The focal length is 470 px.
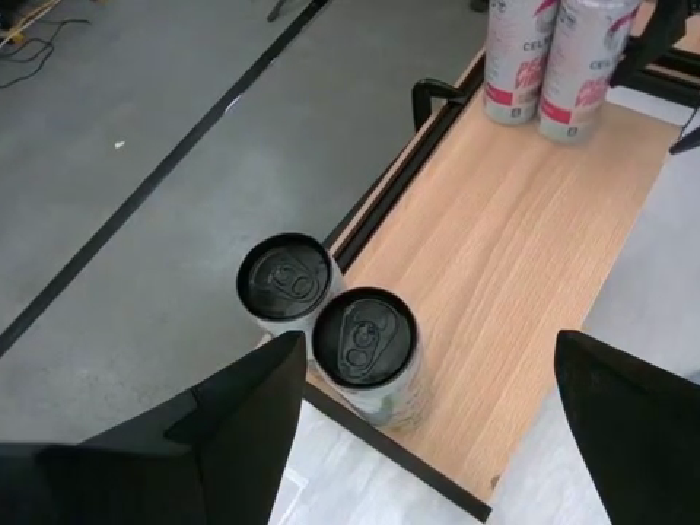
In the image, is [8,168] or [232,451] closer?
[232,451]

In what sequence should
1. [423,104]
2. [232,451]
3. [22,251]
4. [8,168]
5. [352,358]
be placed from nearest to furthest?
[232,451]
[352,358]
[423,104]
[22,251]
[8,168]

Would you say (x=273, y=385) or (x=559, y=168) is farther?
(x=559, y=168)

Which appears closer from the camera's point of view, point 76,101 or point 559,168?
point 559,168

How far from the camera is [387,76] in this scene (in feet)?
6.36

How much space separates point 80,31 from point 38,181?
0.93 m

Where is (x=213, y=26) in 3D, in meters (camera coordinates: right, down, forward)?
(-0.637, -1.108, 2.268)

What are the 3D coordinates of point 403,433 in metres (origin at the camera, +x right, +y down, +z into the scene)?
(0.041, 0.131, 0.357)

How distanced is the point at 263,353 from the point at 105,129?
2.28 m

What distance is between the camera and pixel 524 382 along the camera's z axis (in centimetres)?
35.8

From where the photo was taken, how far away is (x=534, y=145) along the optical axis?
0.46m

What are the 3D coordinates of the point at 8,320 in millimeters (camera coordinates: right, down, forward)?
(-1154, 196, 1668)

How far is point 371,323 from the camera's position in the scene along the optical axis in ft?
0.79

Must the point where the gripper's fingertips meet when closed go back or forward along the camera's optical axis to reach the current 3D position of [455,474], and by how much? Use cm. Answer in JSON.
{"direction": "forward", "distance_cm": 22.9}

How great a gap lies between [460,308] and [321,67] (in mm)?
1861

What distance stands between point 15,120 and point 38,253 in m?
0.78

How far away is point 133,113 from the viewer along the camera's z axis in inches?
81.68

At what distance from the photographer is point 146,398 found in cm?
143.4

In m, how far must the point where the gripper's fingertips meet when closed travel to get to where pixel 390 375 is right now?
0.12

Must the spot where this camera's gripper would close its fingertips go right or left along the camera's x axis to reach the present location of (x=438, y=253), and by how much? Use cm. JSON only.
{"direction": "right", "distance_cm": 6.2}

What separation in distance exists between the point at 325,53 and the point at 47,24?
152.1cm

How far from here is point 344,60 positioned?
2.02m

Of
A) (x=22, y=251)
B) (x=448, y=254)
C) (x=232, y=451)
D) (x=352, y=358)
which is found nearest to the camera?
(x=232, y=451)

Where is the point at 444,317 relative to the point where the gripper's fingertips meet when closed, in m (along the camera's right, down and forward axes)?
(0.062, 0.026, 0.286)

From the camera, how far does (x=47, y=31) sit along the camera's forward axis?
8.073ft

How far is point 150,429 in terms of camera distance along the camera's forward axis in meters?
0.06

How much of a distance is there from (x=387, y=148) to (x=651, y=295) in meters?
1.35
